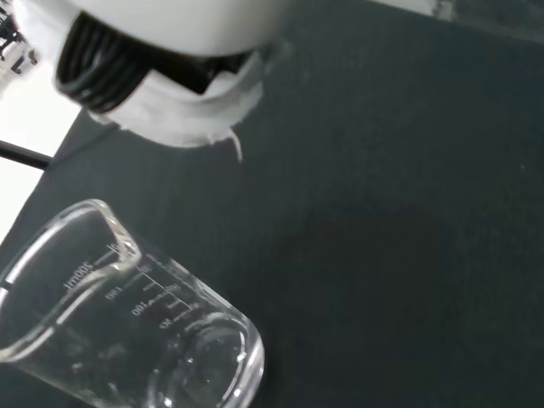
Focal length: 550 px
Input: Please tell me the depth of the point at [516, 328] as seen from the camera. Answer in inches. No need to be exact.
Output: I'd say 7in.
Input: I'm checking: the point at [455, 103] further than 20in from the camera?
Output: nope
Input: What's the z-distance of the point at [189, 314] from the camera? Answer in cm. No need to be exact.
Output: Around 23cm.
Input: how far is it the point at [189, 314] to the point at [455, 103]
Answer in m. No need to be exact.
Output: 0.17m or so.
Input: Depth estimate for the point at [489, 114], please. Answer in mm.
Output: Estimated at 258mm.
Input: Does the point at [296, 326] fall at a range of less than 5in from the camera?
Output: nope
